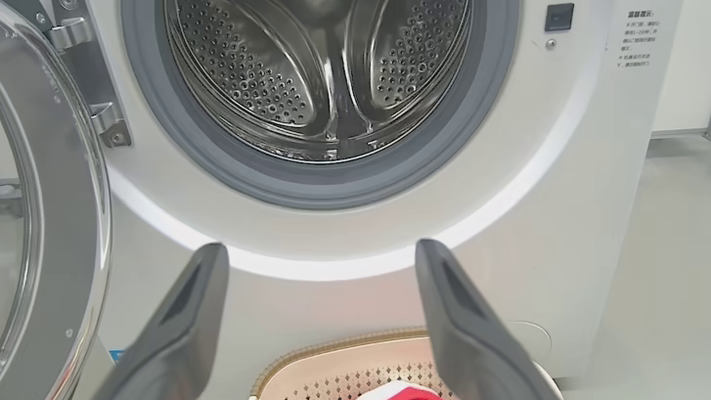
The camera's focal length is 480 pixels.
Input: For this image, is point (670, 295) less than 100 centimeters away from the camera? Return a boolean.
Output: True
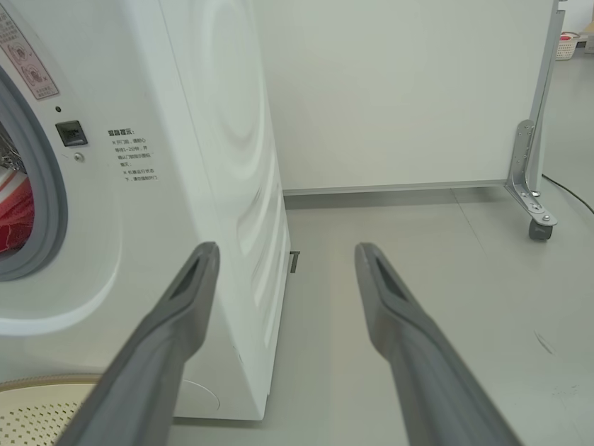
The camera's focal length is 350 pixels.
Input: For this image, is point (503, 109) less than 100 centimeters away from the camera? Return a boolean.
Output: True
